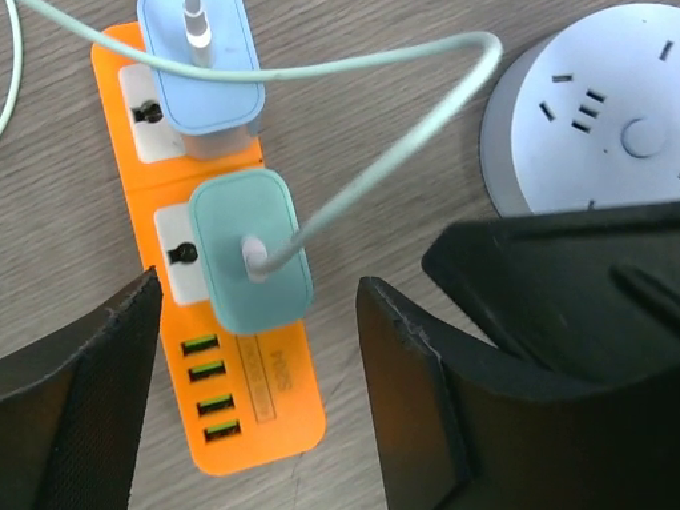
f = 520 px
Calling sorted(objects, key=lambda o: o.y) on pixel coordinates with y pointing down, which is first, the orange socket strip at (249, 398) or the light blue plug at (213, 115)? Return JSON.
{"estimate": "the light blue plug"}
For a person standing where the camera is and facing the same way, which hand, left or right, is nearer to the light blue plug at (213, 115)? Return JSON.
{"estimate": "left"}
